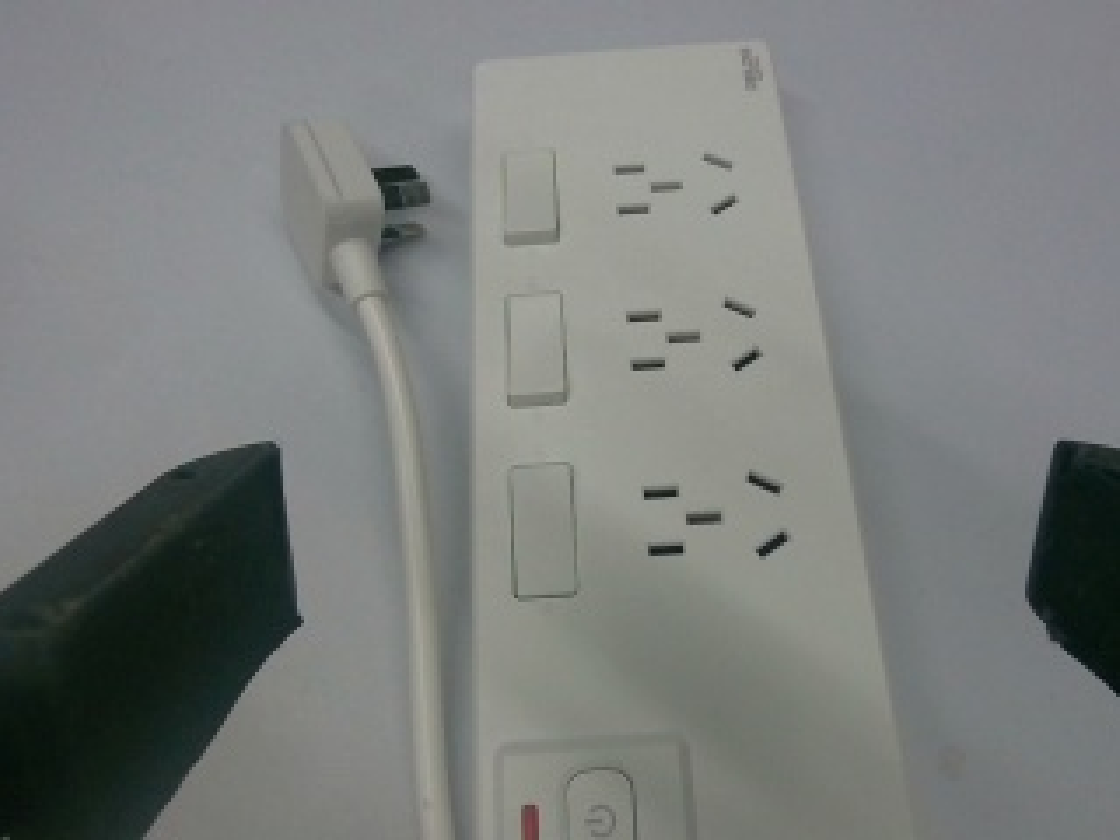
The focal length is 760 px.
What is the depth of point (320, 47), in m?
0.255
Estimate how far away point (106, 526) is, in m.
0.072
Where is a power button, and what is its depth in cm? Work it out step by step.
Location: (600, 789)
Edge pixels: (568, 803), (635, 803)
Size in pixels = 635 − 568 = 67 px
Real size ≈ 1.3 cm
Distance from the camera = focal length × real size ÷ size in pixels = 760 × 1.3 ÷ 67 = 14.7 cm
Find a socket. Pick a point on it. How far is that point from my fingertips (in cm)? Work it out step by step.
Where the fingertips would meet: pixel (646, 463), depth ≈ 11.2 cm
Socket: pixel (684, 705), depth ≈ 15.5 cm
Forward = object depth − fingertip depth = 15.5 − 11.2 = 4.3 cm
Right of the fingertips ≈ 1.1 cm
Down from the fingertips ≈ 5.2 cm
Total distance = √(forward² + right² + down²) = √(4.3² + 1.1² + 5.2²) = 6.8 cm
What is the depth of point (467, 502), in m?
0.198
